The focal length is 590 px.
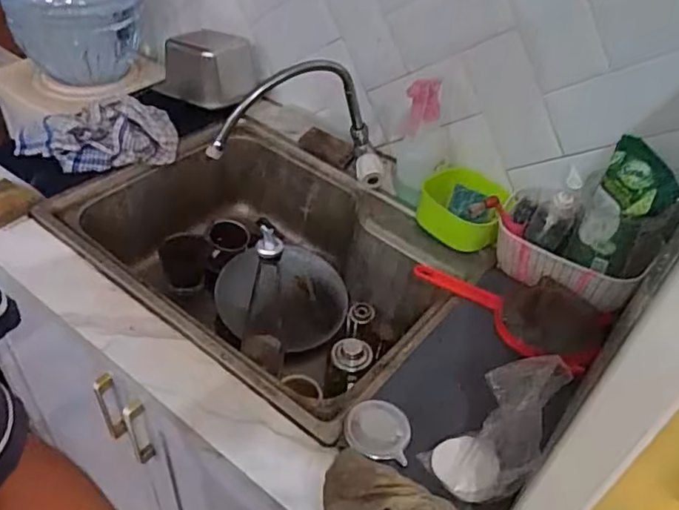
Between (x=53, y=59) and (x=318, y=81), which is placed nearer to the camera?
(x=318, y=81)

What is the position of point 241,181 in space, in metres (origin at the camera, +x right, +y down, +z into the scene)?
(-0.187, -0.138, 1.110)

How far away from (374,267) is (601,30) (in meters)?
0.47

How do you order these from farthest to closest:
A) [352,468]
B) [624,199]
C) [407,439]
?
[624,199] > [407,439] > [352,468]

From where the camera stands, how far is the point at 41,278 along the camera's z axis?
780 millimetres

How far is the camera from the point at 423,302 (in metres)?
0.92

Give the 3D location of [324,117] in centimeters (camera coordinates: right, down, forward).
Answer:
(-2.8, -25.8, 110.1)

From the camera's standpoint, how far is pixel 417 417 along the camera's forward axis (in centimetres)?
71.4

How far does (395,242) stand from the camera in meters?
0.92

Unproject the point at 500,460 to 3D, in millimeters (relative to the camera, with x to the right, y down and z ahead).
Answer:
(160, 205, 583)

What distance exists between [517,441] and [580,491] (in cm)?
17.3

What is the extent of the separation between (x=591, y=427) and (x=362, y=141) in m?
0.67

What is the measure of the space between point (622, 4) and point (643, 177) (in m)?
0.21

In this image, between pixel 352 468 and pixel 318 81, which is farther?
pixel 318 81

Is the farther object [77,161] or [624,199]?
[77,161]

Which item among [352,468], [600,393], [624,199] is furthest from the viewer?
[624,199]

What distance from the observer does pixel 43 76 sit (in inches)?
48.14

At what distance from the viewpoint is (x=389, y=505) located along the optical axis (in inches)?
21.93

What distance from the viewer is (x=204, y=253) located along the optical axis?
40.33 inches

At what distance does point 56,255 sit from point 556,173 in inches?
28.64

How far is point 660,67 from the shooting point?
71.8cm

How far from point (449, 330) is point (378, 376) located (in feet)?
0.44

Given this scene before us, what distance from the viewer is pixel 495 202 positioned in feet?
2.75
